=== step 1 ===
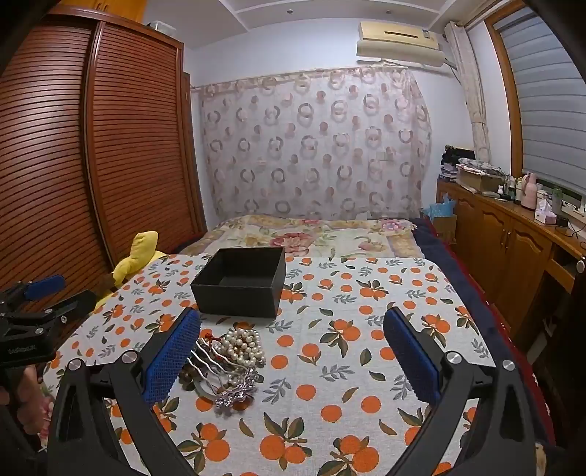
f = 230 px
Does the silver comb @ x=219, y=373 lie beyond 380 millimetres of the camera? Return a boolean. false
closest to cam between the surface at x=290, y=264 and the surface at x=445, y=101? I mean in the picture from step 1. surface at x=290, y=264
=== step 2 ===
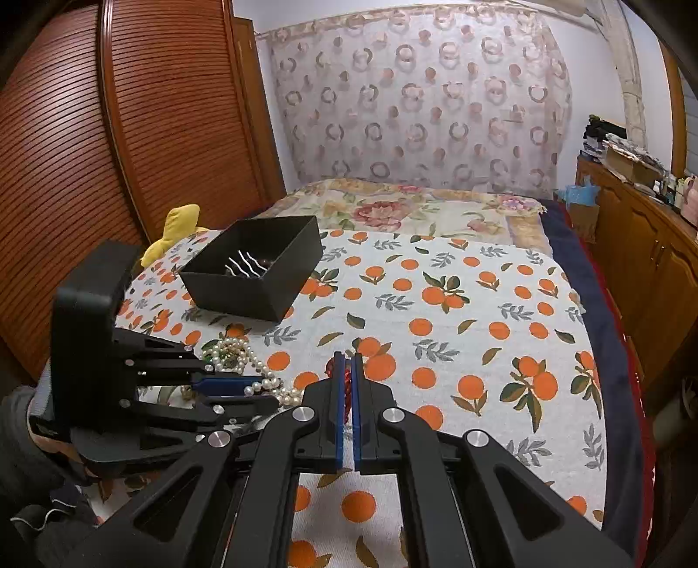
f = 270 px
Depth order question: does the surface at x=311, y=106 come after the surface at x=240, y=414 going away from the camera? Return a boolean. true
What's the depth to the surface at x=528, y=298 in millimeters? 237
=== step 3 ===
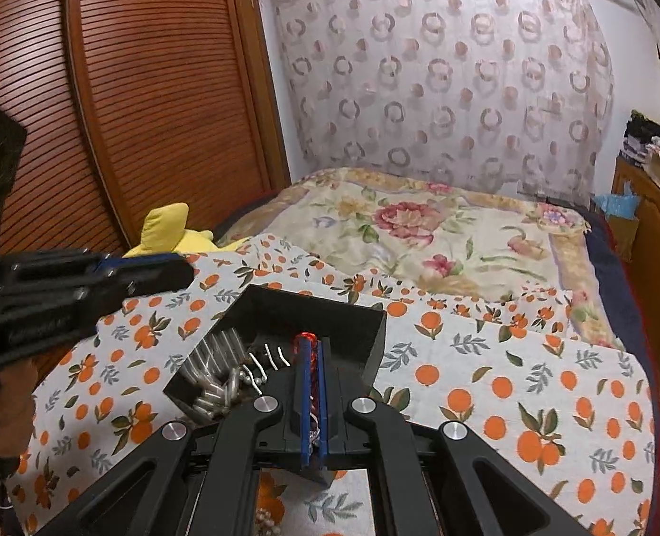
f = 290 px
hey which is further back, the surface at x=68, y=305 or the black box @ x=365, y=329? black box @ x=365, y=329
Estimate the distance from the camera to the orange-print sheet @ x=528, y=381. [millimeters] 201
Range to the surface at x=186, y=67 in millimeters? 763
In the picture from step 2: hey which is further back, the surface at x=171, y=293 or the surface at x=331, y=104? surface at x=331, y=104
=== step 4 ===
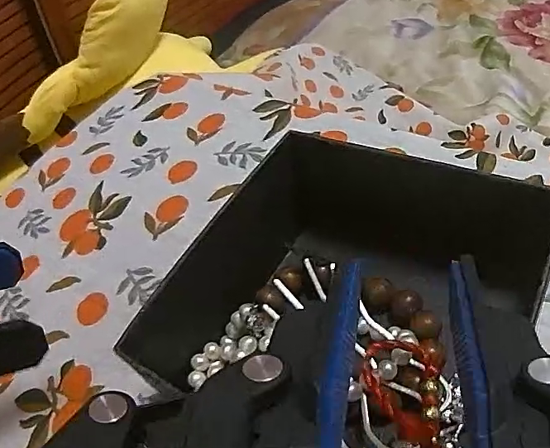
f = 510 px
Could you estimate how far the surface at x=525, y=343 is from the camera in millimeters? 84
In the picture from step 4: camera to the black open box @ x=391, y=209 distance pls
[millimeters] 222
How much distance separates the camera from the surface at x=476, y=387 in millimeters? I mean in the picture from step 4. 77
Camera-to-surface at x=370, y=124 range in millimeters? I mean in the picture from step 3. 1870
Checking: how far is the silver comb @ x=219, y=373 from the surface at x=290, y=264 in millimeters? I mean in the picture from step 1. 278
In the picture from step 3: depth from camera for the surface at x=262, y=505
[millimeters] 151
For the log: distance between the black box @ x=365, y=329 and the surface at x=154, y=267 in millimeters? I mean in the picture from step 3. 160
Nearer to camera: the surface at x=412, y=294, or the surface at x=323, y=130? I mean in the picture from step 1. surface at x=412, y=294
